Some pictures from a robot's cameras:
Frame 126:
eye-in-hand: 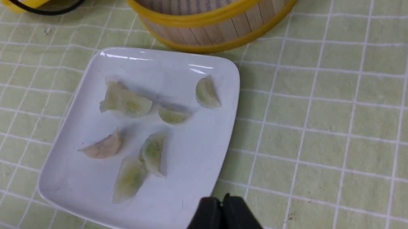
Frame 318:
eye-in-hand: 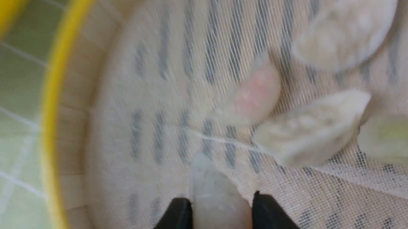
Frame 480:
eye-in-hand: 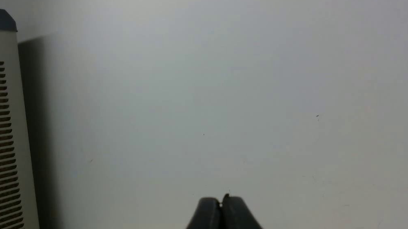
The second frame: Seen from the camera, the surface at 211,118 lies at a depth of 0.20 meters.
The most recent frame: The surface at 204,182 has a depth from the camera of 0.78 meters.
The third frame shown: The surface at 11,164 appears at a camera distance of 1.01 meters.
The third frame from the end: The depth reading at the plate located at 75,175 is 0.49 meters.
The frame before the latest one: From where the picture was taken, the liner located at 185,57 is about 0.20 meters away.
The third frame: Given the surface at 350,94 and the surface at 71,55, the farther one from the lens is the surface at 71,55.
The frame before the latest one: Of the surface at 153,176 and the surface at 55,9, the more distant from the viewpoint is the surface at 55,9.
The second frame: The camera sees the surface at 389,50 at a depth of 0.19 meters.
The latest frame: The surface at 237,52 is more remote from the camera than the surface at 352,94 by 0.11 meters.
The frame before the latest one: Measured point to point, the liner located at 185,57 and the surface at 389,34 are 0.10 meters apart.
